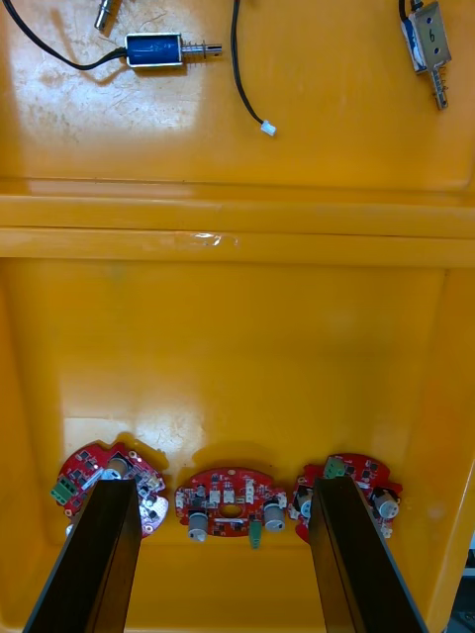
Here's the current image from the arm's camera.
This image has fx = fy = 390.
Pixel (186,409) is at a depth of 29.4 cm.
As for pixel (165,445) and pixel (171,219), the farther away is pixel (165,445).
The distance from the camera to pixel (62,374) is 28.3 cm.
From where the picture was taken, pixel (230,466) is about 31.2 cm away.
